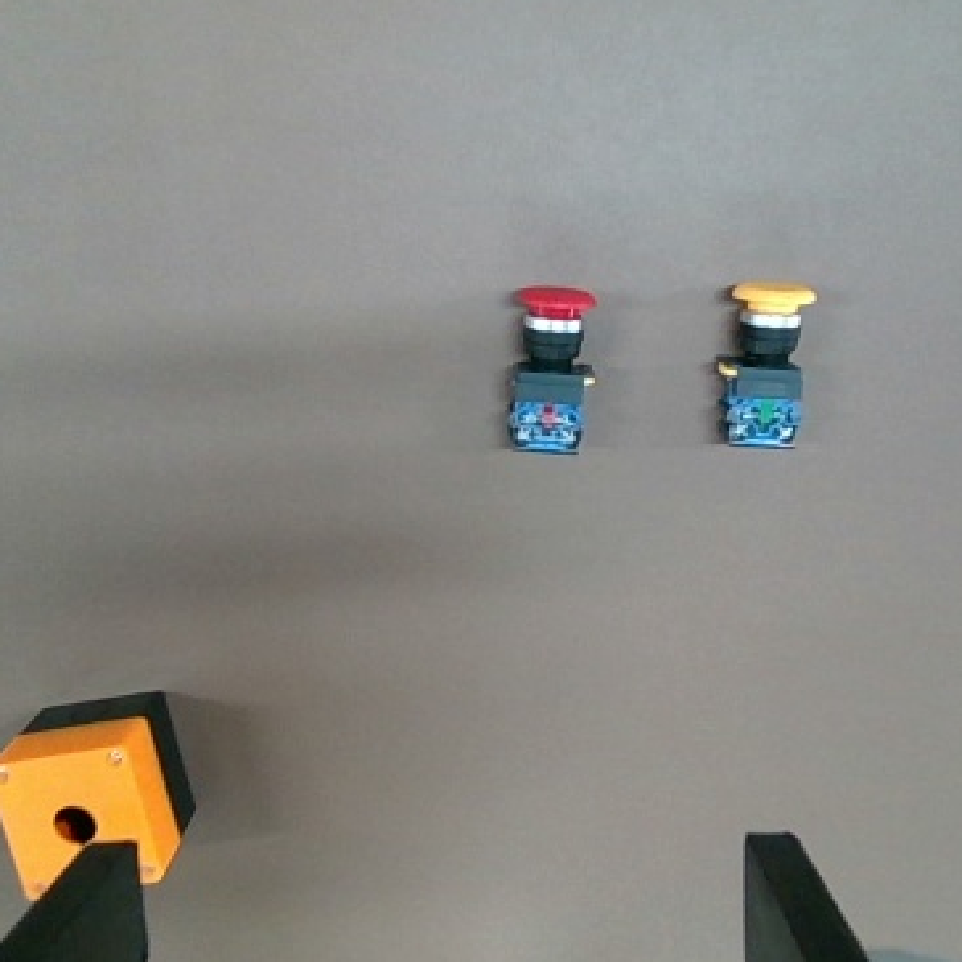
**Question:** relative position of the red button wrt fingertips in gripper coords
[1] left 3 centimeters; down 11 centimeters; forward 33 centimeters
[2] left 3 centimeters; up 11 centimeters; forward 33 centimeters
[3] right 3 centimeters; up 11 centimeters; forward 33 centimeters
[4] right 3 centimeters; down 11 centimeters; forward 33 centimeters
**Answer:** [3]

